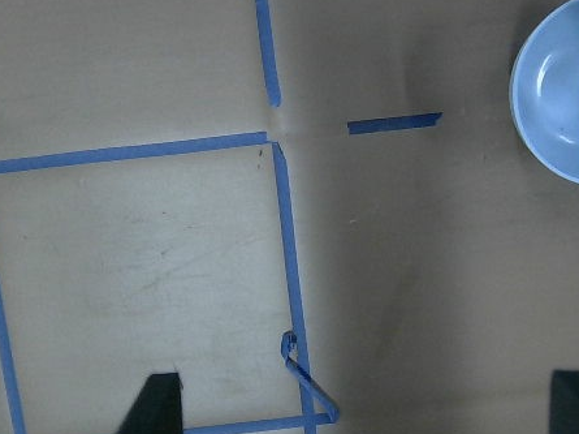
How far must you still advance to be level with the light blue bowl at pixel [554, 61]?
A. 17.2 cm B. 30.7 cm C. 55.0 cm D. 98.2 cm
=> B
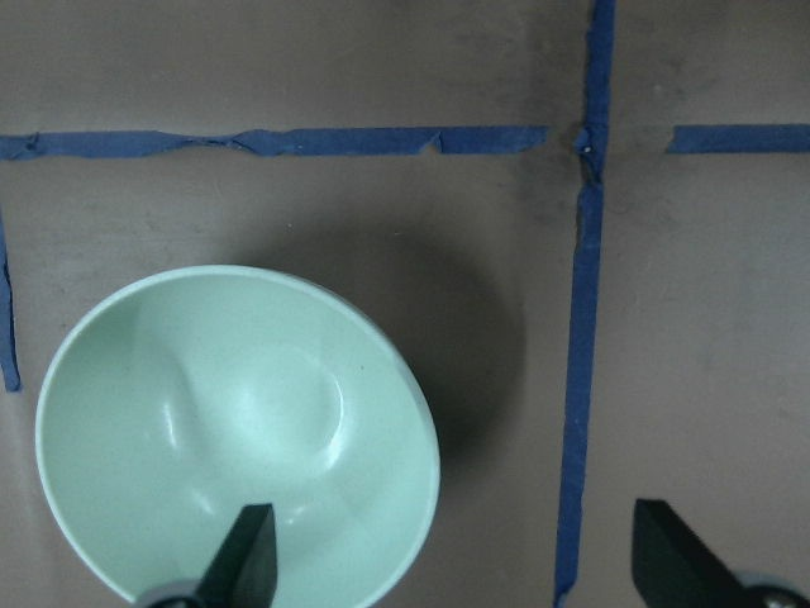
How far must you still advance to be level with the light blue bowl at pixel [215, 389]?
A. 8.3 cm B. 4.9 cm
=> A
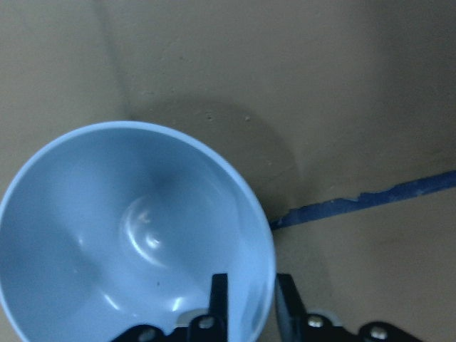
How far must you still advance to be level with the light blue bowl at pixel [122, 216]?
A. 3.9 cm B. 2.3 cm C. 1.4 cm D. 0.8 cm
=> A
